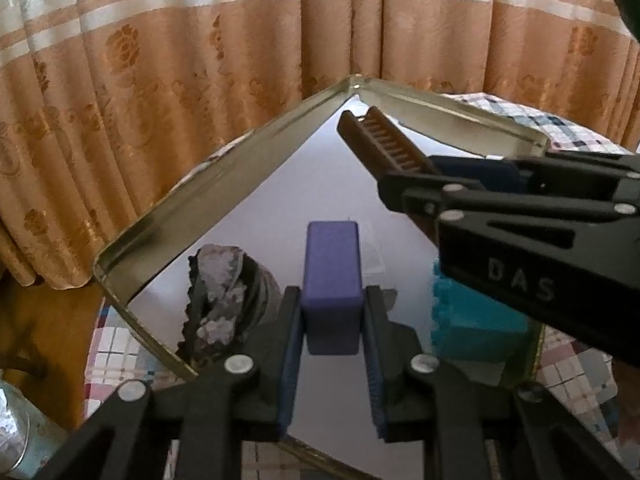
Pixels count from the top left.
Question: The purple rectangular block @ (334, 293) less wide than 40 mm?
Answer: yes

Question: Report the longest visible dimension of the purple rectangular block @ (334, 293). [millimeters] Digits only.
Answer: 49

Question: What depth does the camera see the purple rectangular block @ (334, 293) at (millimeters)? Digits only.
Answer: 106

